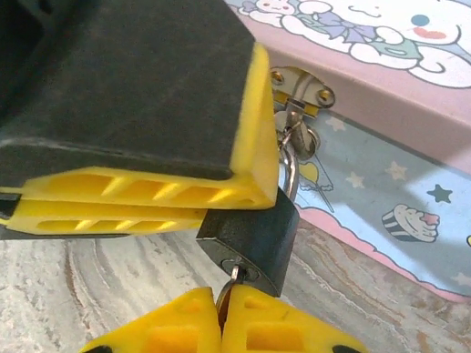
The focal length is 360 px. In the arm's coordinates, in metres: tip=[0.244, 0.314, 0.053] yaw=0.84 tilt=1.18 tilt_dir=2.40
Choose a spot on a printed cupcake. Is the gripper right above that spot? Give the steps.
Printed cupcake: pixel (405, 221)
Where the gripper would land: (222, 307)
Offset right in the image ≈ 0.063 m
Offset up in the image ≈ 0.030 m
Image right, in the arm's axes = (cos(yaw), sin(yaw)) = (cos(0.84), sin(0.84)) = (0.667, 0.745)
Image up, in the arm's axes = (-sin(yaw), cos(yaw)) = (-0.745, 0.667)
Move = offset right × image right + offset up × image up = 0.063 × (0.667, 0.745) + 0.030 × (-0.745, 0.667) = (0.020, 0.067) m
Goal = tip + move = (0.244, 0.314) + (0.020, 0.067) = (0.264, 0.381) m
Distance to move = √(0.020² + 0.067²) = 0.070 m
Lined up (within 0.02 m)? 0.070 ≥ 0.02, so no
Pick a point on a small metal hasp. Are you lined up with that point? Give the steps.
Small metal hasp: pixel (300, 88)
Where the gripper would land: (222, 307)
Offset right in the image ≈ 0.026 m
Offset up in the image ≈ 0.055 m
Image right, in the arm's axes = (cos(yaw), sin(yaw)) = (cos(0.84), sin(0.84)) = (0.667, 0.745)
Image up, in the arm's axes = (-sin(yaw), cos(yaw)) = (-0.745, 0.667)
Move = offset right × image right + offset up × image up = 0.026 × (0.667, 0.745) + 0.055 × (-0.745, 0.667) = (-0.024, 0.056) m
Goal = tip + move = (0.244, 0.314) + (-0.024, 0.056) = (0.220, 0.370) m
Distance to move = √((-0.024)² + 0.056²) = 0.061 m
Lined up (within 0.02 m)? 0.061 ≥ 0.02, so no
